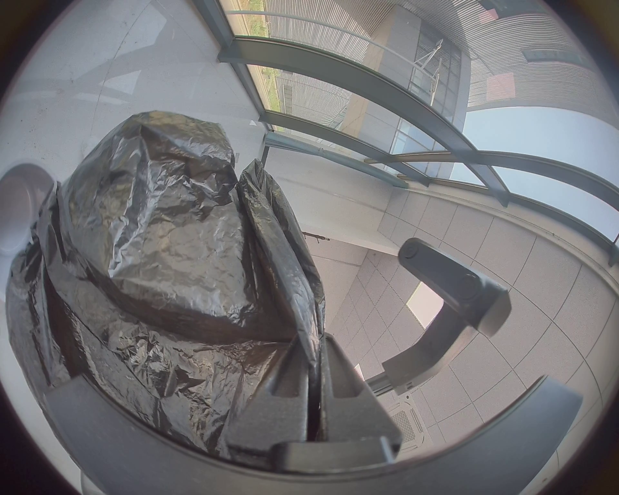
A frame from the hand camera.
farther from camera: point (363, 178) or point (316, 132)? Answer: point (363, 178)
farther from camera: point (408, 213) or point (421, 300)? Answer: point (408, 213)
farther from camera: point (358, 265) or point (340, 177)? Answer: point (358, 265)
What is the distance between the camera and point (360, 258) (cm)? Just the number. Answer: 460
